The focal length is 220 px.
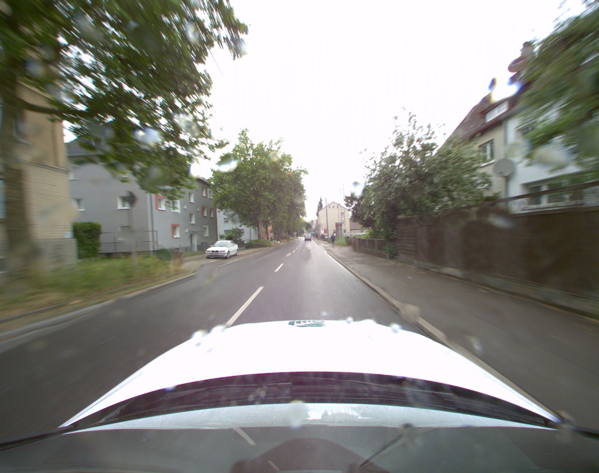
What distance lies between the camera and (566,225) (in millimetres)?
3728

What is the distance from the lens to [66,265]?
5994 millimetres

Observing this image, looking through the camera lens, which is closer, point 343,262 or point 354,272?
point 354,272

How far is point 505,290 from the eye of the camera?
486 centimetres

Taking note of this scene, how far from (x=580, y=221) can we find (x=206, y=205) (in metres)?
35.0

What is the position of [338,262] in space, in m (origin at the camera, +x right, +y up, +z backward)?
(1.99, -1.55, -12.75)

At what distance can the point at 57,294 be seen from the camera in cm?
502

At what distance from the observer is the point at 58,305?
4763 millimetres

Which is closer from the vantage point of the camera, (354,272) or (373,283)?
(373,283)

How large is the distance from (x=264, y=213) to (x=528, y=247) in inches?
1174

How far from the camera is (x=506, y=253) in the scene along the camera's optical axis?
491cm

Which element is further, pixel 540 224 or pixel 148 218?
pixel 148 218

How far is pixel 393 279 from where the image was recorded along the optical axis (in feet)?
22.7

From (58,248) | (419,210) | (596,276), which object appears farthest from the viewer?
(419,210)

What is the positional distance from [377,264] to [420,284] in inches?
163

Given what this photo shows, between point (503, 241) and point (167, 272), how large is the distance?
1034cm

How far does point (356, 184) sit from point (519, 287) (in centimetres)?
1144

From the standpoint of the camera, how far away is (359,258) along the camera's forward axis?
13364 mm

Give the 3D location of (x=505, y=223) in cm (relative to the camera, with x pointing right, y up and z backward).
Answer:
(440, 24, -487)

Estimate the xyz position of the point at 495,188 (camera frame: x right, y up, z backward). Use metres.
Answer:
(11.02, 2.63, -12.89)

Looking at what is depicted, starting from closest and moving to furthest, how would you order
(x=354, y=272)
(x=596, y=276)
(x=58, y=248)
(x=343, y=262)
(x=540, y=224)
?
(x=596, y=276)
(x=540, y=224)
(x=58, y=248)
(x=354, y=272)
(x=343, y=262)

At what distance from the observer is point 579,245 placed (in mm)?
3570

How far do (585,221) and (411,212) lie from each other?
6.10 metres
